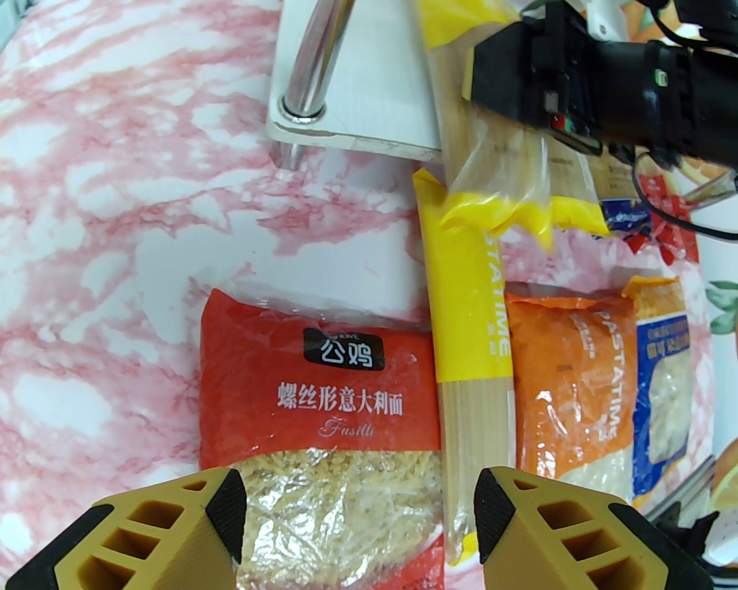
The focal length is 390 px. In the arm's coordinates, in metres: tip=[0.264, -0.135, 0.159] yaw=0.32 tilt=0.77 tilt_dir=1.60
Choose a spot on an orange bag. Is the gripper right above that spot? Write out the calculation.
Orange bag: at (575, 353)
Where the gripper would land: (283, 436)
Gap right in the picture ≈ 0.218 m
Gap up in the picture ≈ 0.046 m
Picture right, in the arm's axes = (cos(yaw), sin(yaw)) = (cos(0.32), sin(0.32)) = (0.949, 0.315)
Picture up, in the arm's axes = (-sin(yaw), cos(yaw)) = (-0.315, 0.949)
Move = gap right · picture right + gap up · picture up = 0.218 · (0.949, 0.315) + 0.046 · (-0.315, 0.949) = (0.192, 0.112) m
Goal = tip + move = (0.264, -0.135) + (0.192, 0.112) = (0.456, -0.023) m
Distance to move = √(0.192² + 0.112²) = 0.222 m
Lined up (within 0.02 m)? 0.222 ≥ 0.02, so no
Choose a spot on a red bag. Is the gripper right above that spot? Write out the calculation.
Red bag: at (324, 412)
Where the gripper would land: (283, 436)
Gap right in the picture ≈ 0.021 m
Gap up in the picture ≈ 0.013 m
Picture right, in the arm's axes = (cos(yaw), sin(yaw)) = (cos(0.32), sin(0.32)) = (0.949, 0.315)
Picture up, in the arm's axes = (-sin(yaw), cos(yaw)) = (-0.315, 0.949)
Move = gap right · picture right + gap up · picture up = 0.021 · (0.949, 0.315) + 0.013 · (-0.315, 0.949) = (0.016, 0.019) m
Goal = tip + move = (0.264, -0.135) + (0.016, 0.019) = (0.280, -0.116) m
Distance to move = √(0.016² + 0.019²) = 0.025 m
Lined up (within 0.02 m)? 0.025 ≥ 0.02, so no
